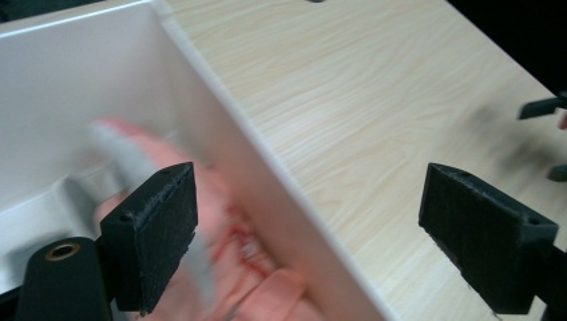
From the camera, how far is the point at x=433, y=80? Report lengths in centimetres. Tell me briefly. It's about 43.2cm away.
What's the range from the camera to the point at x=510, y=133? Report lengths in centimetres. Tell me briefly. Estimated at 41.8cm.
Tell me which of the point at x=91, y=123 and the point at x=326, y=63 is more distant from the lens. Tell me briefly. The point at x=326, y=63 is further.
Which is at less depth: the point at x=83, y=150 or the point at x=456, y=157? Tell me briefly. The nearer one is the point at x=83, y=150.
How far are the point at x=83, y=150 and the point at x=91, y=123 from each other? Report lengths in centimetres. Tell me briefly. That's roughly 3.1cm.
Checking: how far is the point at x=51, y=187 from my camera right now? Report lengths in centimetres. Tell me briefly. Roughly 25.0cm from the viewpoint.
